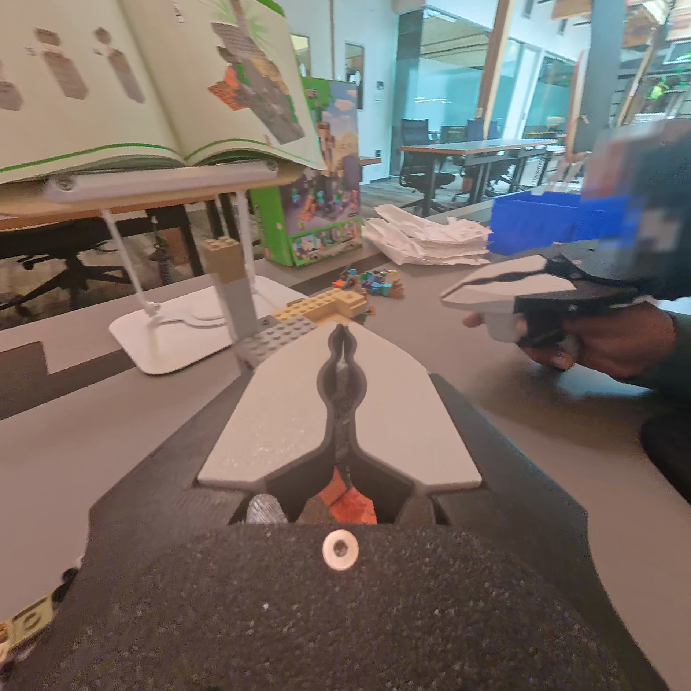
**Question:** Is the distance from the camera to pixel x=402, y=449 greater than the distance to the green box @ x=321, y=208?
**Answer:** Nope

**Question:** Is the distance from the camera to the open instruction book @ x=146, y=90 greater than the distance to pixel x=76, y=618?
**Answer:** Yep

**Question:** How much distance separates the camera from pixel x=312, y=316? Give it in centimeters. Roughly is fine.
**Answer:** 22 cm or so.

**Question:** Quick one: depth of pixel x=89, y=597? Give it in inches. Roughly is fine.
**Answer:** Depth: 2 in.

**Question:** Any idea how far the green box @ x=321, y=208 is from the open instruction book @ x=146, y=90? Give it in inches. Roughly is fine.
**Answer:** Just about 12 in.

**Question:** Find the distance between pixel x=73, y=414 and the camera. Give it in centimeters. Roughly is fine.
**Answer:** 27 cm.

